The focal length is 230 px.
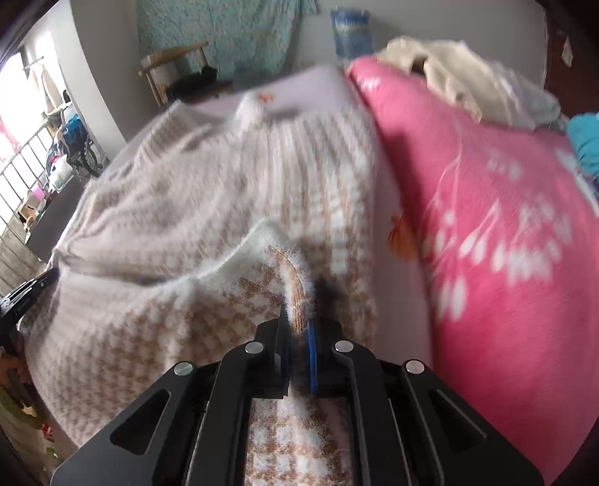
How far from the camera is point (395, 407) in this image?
0.190 feet

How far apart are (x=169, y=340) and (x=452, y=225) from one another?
0.197 metres

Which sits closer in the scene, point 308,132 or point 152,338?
point 152,338

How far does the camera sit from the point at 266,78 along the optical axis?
133.1 cm

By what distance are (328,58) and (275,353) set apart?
1.805m

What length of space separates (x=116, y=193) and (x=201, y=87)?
1.103 m

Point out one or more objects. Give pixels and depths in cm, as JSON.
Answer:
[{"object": "plush pink blanket", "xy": [486, 243], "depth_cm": 11.0}]

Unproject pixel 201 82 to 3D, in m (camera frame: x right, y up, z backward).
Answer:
(-0.515, 0.892, -0.934)

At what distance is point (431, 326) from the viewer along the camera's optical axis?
12.1 centimetres

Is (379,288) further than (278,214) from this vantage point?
No

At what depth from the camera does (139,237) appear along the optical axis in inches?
6.29

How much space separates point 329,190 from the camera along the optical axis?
0.476 feet

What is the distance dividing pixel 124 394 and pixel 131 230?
138 millimetres

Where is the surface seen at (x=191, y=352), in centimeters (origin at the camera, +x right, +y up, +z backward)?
(-5.8, -5.8, -10.7)

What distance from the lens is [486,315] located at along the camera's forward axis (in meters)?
0.093

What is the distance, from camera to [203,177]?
0.199m

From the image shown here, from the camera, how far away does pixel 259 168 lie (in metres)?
0.181

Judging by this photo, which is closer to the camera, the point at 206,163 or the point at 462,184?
the point at 462,184
